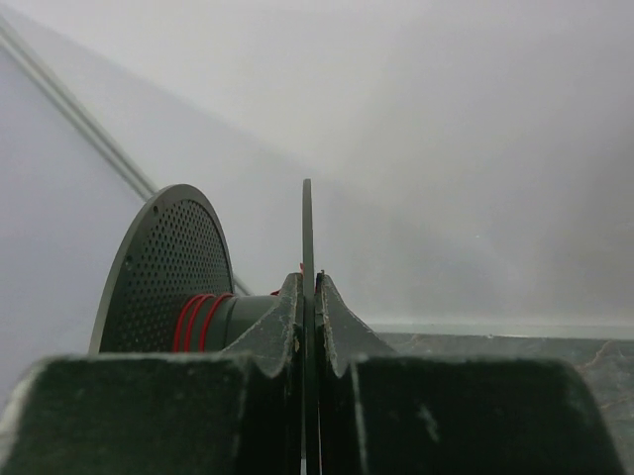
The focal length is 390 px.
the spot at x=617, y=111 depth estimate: 391 millimetres
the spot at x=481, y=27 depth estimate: 391 millimetres
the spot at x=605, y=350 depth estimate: 549 millimetres
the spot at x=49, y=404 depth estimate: 31 millimetres
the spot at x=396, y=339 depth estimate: 773 millimetres
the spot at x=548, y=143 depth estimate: 442 millimetres
